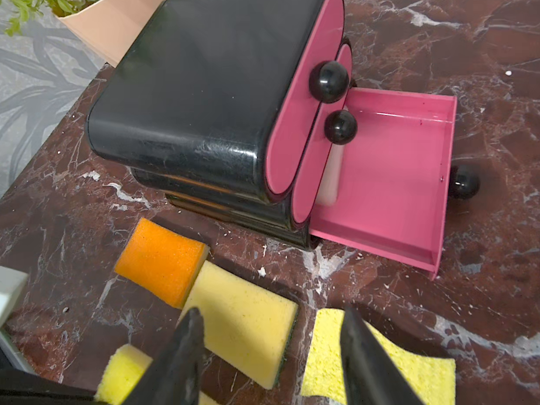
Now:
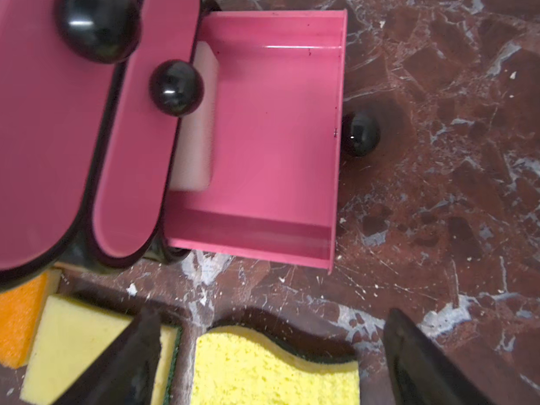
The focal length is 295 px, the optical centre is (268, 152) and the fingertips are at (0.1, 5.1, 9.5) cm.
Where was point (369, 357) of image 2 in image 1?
[462, 363]
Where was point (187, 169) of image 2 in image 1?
[327, 185]
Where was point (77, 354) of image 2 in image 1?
[223, 304]
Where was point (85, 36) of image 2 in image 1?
[324, 88]
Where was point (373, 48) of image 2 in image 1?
[473, 126]
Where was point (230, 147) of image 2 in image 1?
[353, 180]
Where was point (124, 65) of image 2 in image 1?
[319, 109]
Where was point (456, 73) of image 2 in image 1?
out of view
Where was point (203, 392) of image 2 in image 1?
[319, 352]
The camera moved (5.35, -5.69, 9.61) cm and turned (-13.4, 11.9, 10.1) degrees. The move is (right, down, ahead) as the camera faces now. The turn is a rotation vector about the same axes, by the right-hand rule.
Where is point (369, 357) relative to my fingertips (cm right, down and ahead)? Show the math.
In image 1: (462, 363)
Lens distortion: small
With the camera's turn undone = (462, 363) rotated by (13.4, -11.9, -10.1) degrees = (390, 233)
Disparity in y = 233 - 357 = -124 px
Pixels from centre = 233 - 152 = 81 px
Depth = (focal length * move down - pixels from centre * move ahead) / disparity = (295 * (-5.69) - 81 * 9.61) / (-124) = (-1678.55 - 778.41) / (-124) = -2456.96 / (-124) = 19.8 cm
Right of the camera ≈ 6.8 cm
Down from the camera ≈ 12.9 cm
From the fingertips = (right, down, depth) - fingertips = (6.8, 12.9, 19.8) - (0.1, 5.1, 9.5) = (6.7, 7.8, 10.3) cm
Between the fingers? no
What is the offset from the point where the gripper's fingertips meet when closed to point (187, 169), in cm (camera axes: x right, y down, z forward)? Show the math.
In image 1: (327, 185)
Lens distortion: small
With the camera's turn undone = (327, 185) rotated by (13.4, -11.9, -10.1) degrees = (264, 110)
Disparity in x = 264 - 187 = 77 px
Pixels from centre = 264 - 268 = -4 px
Depth = (focal length * move right - pixels from centre * move ahead) / disparity = (295 * 5.35 - (-4) * 9.61) / 77 = (1578.25 - (-38.44)) / 77 = 1616.69 / 77 = 21.0 cm
Right of the camera = (x - centre x) * depth / focal length = (187 - 268) * 21.0 / 295 = -5.8 cm
Down from the camera = (y - centre y) * depth / focal length = (169 - 152) * 21.0 / 295 = 1.2 cm
From the fingertips = (right, down, depth) - fingertips = (-5.8, 1.2, 21.0) - (0.1, 5.1, 9.5) = (-5.9, -3.9, 11.5) cm
Between the fingers? no
